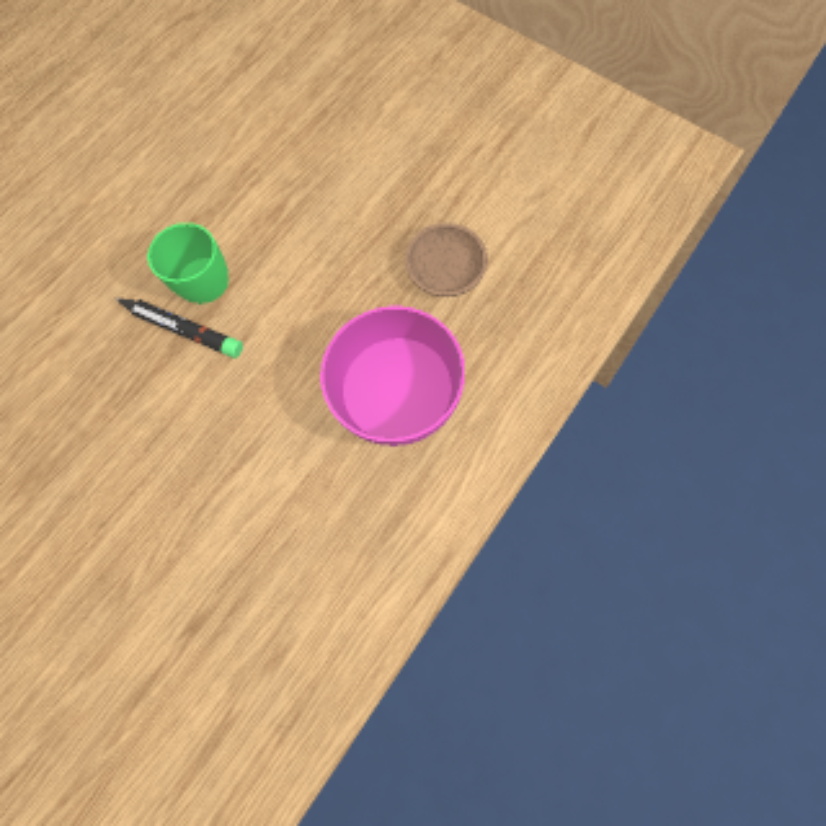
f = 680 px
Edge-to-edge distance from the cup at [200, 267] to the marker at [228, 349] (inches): 0.6
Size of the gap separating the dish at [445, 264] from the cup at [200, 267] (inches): 6.6
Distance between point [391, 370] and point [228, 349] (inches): 5.8
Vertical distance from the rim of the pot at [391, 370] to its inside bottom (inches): 1.7
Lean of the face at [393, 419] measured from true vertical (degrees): 90
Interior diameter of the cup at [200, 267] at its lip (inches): 2.2
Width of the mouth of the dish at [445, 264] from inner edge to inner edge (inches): 2.8
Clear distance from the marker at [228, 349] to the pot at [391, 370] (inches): 3.6
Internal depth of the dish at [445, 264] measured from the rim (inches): 0.5
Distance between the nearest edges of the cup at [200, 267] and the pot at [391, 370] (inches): 5.1
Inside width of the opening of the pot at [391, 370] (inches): 4.6
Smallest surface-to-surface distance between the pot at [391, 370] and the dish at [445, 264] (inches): 1.5
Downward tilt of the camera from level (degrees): 73
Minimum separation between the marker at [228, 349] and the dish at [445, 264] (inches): 6.5
